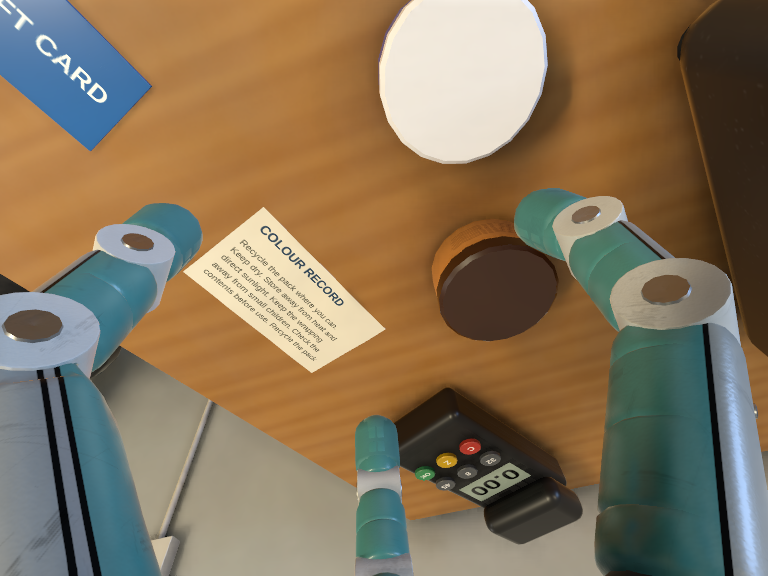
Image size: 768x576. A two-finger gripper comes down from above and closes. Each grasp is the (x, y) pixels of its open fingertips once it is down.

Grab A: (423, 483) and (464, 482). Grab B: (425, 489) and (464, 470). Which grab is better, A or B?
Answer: A

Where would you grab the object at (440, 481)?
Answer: [[421, 483], [468, 479]]

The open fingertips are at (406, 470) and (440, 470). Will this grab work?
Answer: Yes

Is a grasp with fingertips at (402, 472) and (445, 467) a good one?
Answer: Yes

